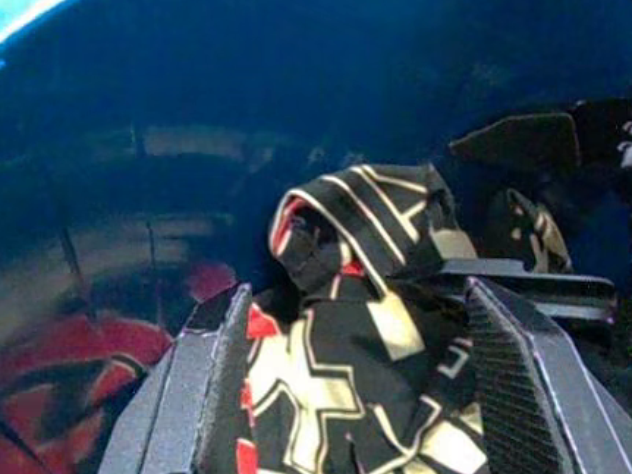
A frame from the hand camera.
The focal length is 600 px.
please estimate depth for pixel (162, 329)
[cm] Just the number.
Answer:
25.3
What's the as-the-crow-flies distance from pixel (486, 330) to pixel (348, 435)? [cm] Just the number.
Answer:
15.0
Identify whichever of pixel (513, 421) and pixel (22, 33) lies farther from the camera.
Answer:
pixel (22, 33)
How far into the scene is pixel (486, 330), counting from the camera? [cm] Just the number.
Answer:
10.3
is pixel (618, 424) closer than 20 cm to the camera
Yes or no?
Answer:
yes
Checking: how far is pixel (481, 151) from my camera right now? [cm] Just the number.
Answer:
26.7
